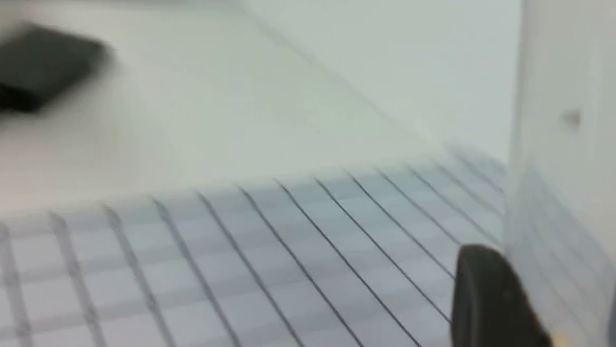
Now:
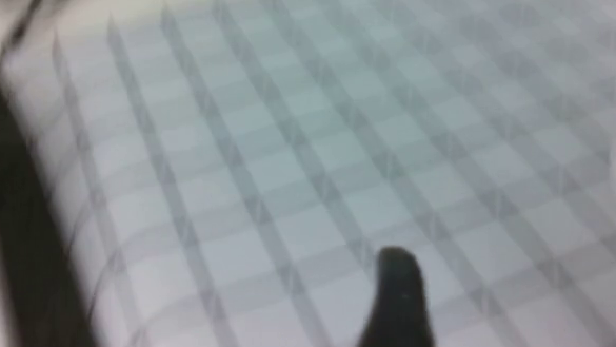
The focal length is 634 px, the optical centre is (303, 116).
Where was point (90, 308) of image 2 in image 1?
out of view
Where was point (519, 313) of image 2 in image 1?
out of view
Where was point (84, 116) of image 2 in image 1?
out of view
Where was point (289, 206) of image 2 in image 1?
out of view
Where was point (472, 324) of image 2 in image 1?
on the gripper
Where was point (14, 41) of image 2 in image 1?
out of view
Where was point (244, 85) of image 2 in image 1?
[63, 307]
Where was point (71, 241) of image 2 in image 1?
out of view
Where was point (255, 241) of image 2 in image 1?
out of view
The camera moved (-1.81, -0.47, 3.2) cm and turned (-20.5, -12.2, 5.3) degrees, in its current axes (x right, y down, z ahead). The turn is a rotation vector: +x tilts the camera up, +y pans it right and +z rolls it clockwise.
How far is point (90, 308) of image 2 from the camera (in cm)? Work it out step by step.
In image 1: out of view, so can't triangulate
Depth ≈ 31.8 cm
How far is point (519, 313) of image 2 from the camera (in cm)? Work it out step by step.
In image 1: out of view, so can't triangulate
Depth ≈ 31.4 cm
